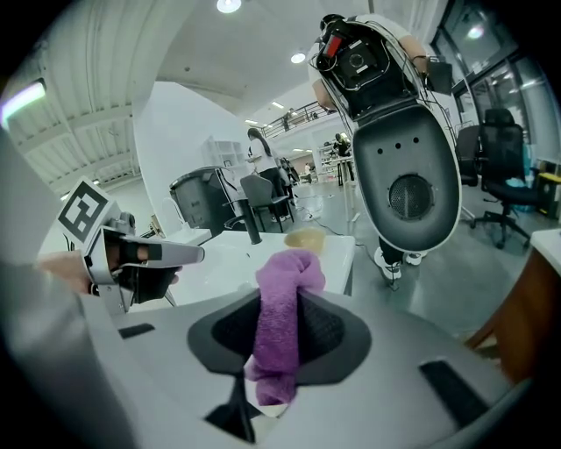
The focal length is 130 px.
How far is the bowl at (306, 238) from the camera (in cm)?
36.7
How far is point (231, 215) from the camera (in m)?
1.467
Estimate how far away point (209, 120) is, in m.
2.267
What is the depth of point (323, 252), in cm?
32.3
